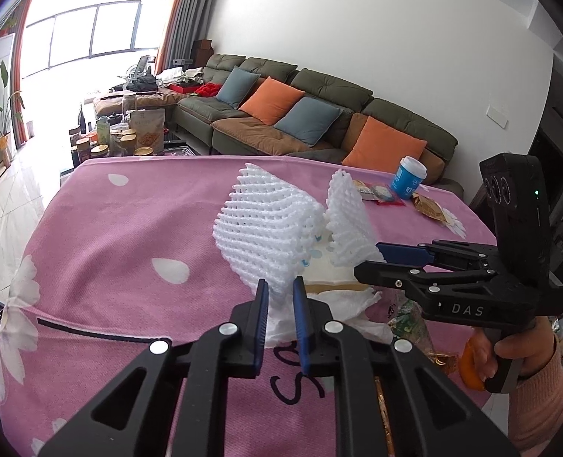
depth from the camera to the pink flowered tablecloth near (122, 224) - 0.171 metres.
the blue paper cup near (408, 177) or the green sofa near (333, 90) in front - The blue paper cup.
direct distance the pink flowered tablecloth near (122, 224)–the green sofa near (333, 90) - 1.687 metres.
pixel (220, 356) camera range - 0.062 metres.
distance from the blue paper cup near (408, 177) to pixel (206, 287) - 0.403 metres.
